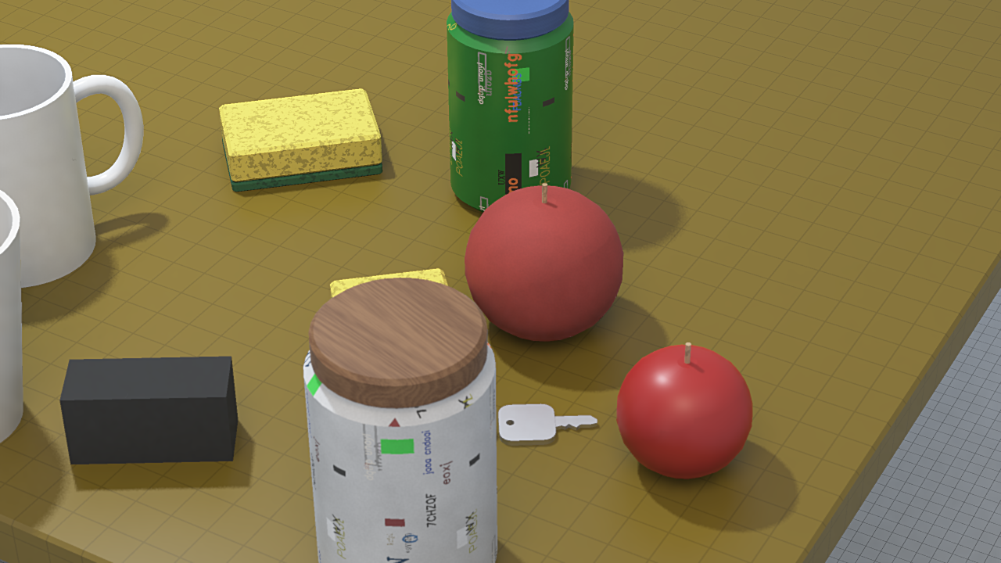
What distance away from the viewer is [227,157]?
1156 millimetres

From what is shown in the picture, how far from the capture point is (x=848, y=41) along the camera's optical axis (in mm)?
1283

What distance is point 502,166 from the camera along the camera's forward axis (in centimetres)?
110.0

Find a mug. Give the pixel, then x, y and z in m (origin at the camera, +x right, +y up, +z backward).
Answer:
[55, 158], at (-0.227, 0.063, -1.045)

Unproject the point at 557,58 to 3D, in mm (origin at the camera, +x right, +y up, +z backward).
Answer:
(30, 117, -1073)

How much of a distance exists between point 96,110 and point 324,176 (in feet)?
0.533

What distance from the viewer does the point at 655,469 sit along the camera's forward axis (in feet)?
3.060

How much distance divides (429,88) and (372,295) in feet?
1.344

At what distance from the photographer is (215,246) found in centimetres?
110.4

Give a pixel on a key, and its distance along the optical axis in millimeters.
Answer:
[536,424], 976 millimeters

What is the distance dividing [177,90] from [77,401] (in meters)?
0.347

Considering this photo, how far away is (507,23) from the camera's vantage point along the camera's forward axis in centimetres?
105.2

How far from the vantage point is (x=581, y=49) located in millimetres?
1277

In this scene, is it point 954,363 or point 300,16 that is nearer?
point 300,16

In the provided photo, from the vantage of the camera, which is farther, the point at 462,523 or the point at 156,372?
the point at 156,372

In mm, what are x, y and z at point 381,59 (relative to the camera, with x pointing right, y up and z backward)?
(-74, 137, -1268)

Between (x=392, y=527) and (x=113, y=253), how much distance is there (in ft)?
1.068

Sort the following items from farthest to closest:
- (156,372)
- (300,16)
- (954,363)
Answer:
(954,363)
(300,16)
(156,372)

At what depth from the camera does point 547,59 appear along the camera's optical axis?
1.068 m
